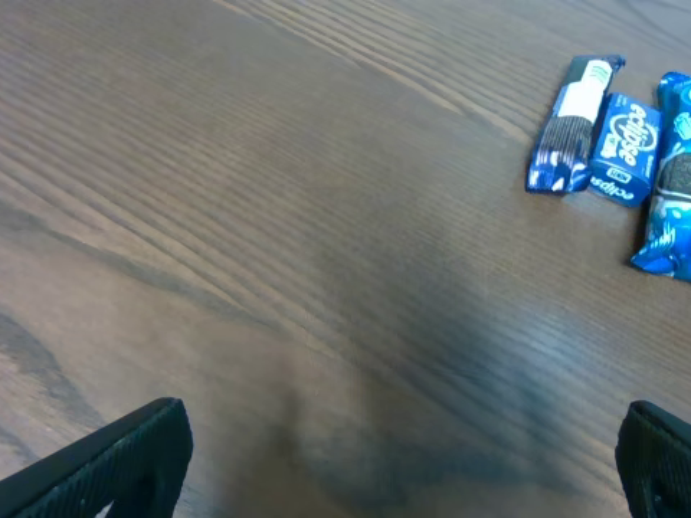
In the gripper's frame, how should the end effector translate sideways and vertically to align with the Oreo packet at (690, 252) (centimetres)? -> right: 14.4, then down: 2.6
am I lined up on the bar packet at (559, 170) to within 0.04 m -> no
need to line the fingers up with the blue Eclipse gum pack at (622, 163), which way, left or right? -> right
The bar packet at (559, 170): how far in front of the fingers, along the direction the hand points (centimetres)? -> 18.3
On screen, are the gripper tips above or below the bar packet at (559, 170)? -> below
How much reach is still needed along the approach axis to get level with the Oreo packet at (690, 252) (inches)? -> 5.4
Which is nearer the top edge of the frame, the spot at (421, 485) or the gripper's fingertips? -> the gripper's fingertips
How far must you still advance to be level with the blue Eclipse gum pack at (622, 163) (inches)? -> 7.6
